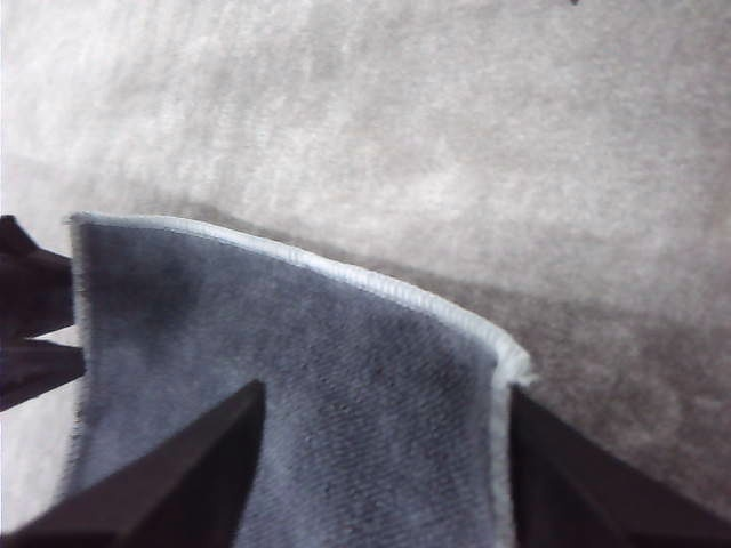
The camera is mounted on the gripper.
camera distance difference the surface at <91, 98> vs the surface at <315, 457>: 20.4 centimeters
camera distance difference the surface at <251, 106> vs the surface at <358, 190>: 5.3 centimeters
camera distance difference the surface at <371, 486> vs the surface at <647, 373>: 3.7 centimeters
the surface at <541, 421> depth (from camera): 10.0 centimeters
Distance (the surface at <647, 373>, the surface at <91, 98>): 38.6 centimeters
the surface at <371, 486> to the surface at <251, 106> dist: 16.2 centimeters
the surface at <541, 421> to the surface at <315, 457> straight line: 8.1 centimeters
